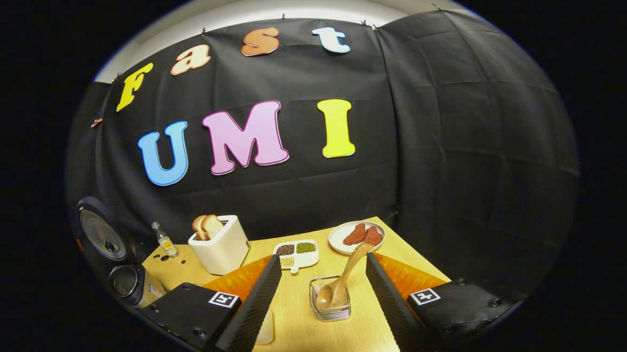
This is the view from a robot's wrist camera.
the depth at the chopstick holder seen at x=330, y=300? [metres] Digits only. 0.246
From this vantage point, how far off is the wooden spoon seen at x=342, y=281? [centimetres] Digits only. 26.4
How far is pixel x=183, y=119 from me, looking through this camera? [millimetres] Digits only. 580
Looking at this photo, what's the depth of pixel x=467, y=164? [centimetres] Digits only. 59.6
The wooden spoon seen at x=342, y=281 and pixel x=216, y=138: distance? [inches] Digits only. 28.4
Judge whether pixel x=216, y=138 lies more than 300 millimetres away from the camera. Yep
